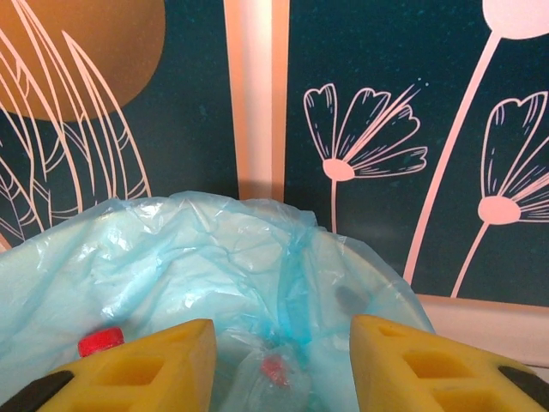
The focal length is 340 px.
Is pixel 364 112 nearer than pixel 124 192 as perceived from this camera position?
Yes

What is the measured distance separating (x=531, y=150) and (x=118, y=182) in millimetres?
361

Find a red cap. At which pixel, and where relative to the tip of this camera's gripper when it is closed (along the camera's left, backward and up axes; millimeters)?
[101, 342], offset (125, -147, -60)

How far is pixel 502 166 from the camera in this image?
271 millimetres

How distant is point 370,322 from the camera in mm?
83

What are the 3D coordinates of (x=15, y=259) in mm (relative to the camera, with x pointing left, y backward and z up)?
(143, -185, -28)

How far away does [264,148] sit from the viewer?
0.288m

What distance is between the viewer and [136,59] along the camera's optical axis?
0.250m

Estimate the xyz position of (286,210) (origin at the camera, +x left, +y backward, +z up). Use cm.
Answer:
(-0.7, -21.3, -0.1)

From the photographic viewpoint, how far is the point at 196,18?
0.226 meters

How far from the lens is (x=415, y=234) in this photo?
1.087 ft

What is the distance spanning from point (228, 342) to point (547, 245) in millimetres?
310

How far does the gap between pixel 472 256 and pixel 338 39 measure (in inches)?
9.99

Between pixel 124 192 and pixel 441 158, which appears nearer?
pixel 441 158

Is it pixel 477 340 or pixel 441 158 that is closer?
pixel 441 158

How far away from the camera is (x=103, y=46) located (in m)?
0.247

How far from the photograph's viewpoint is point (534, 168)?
268mm

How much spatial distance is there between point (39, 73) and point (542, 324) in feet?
1.885
